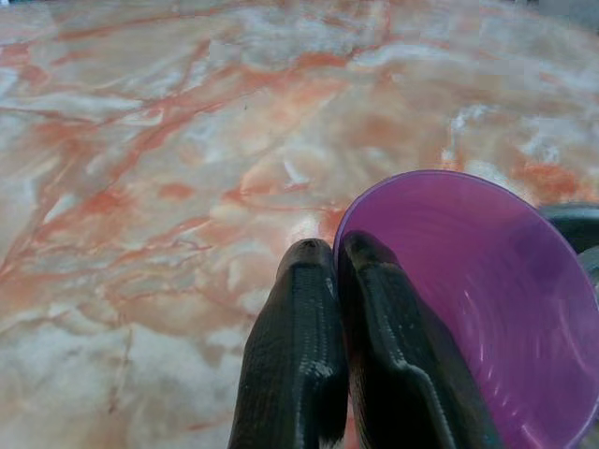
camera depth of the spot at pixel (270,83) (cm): 40.1
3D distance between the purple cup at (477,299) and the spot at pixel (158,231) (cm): 20.1
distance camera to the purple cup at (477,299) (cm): 13.2
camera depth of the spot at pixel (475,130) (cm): 34.9
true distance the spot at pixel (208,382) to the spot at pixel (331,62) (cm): 37.9
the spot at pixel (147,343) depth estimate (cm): 20.1
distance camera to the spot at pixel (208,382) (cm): 18.7
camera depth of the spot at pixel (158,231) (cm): 25.5
